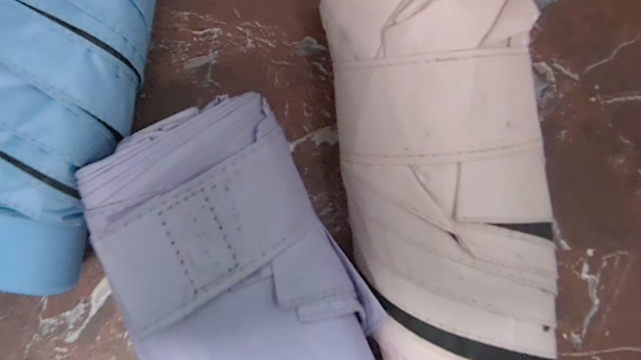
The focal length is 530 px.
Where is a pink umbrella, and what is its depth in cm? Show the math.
Pixel: (445, 144)
Endpoints: (365, 280), (555, 254)
Size in the image = √((555 − 365)² + (280 − 254)²) = 192 px
True size ≈ 6.0 cm
Distance = focal length × true size / size in the image = 530 × 6.0 / 192 = 16.6 cm
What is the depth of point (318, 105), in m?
0.20
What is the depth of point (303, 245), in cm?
16.1
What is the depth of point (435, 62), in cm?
15.8
